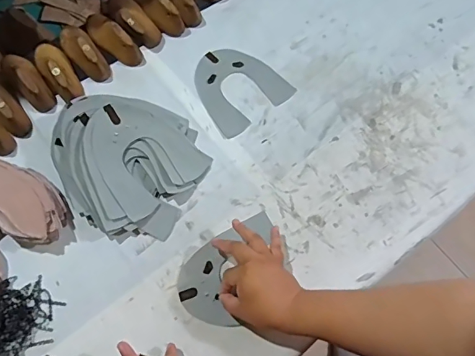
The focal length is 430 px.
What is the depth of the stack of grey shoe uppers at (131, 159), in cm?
67.8
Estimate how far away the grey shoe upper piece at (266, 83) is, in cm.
77.1
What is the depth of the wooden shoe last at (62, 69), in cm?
75.7
